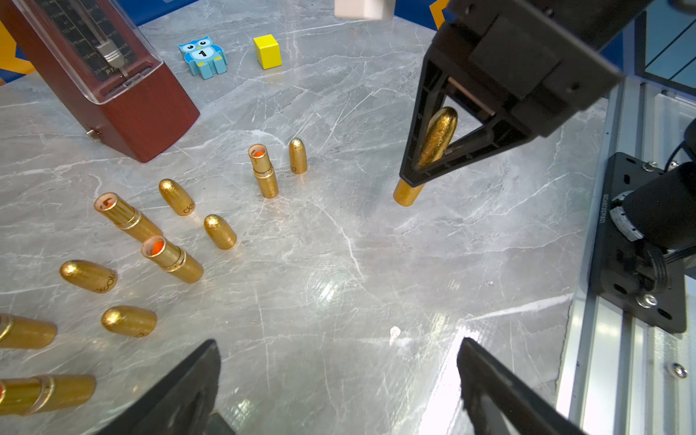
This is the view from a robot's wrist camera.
Estimate the left/right move needed to align the gripper with the gold lipstick at [438, 129]. Report lengths in centimetres.
right 6.2 cm
how far forward must the claw go to be level with the gold lipstick at [438, 129]
Report lengths in centimetres.
about 9.7 cm
As seen by the hand camera, should the hand move up or down to line up on the gold lipstick at [438, 129]?
up
